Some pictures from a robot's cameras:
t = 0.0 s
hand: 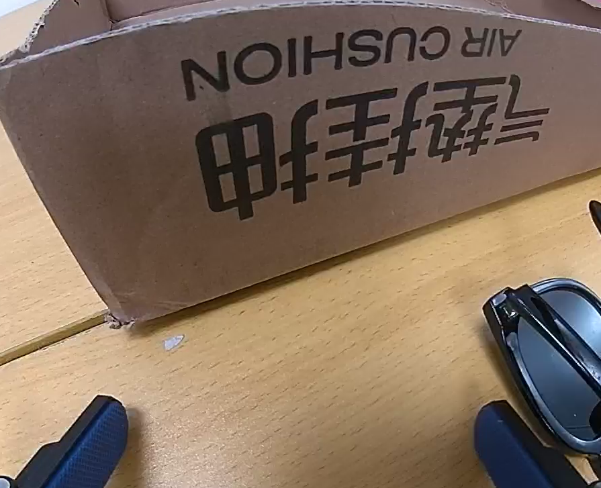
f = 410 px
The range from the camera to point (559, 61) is 9.7 cm.
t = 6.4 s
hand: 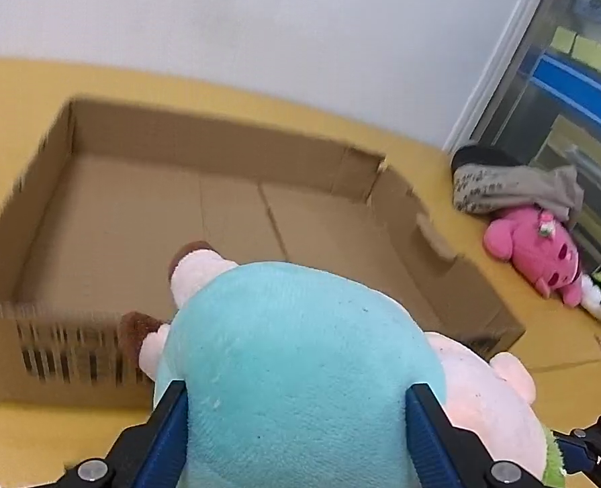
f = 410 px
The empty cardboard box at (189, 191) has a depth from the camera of 46.5 cm.
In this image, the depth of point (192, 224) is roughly 41.7 cm.
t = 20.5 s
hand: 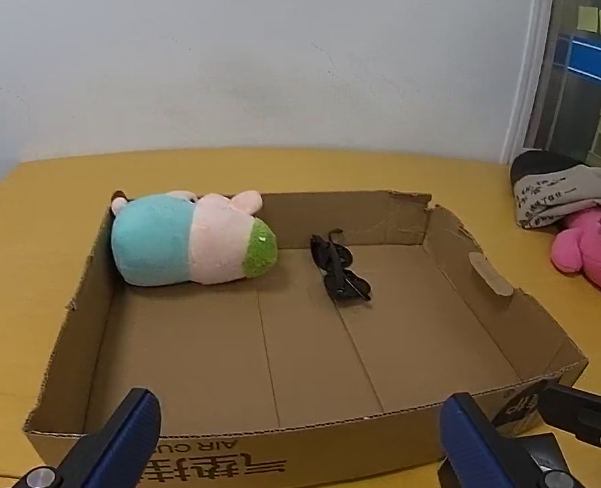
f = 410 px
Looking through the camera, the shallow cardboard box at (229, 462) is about 22.9 cm away.
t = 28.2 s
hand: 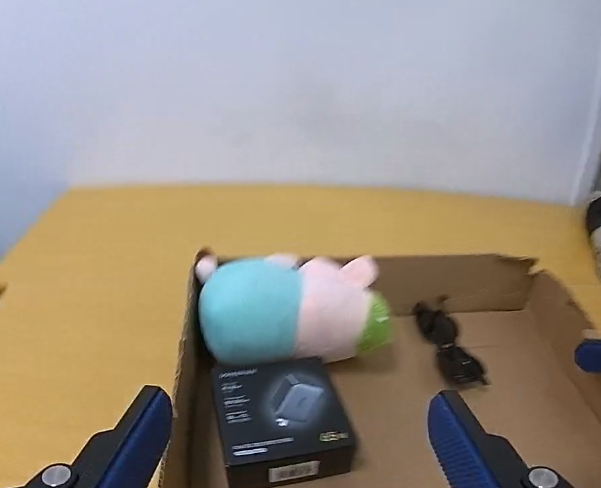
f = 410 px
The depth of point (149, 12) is 67.2 cm.
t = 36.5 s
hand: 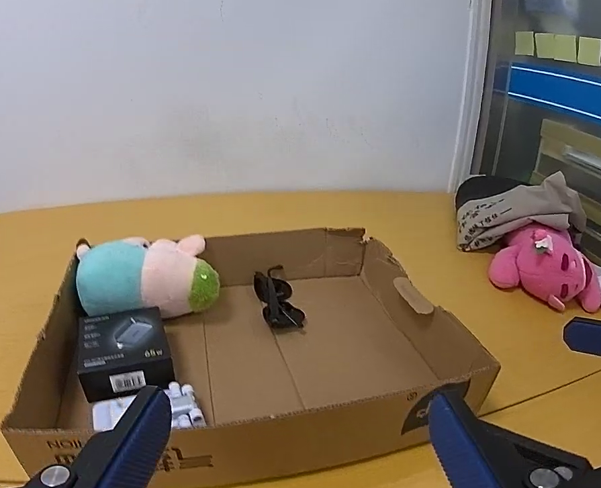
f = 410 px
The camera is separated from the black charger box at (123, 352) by 37.8 cm.
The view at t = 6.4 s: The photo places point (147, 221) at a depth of 39.4 cm.
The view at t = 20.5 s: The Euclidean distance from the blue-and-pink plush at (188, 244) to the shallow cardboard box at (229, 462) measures 24.2 cm.
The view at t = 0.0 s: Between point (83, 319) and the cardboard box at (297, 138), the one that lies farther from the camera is point (83, 319).
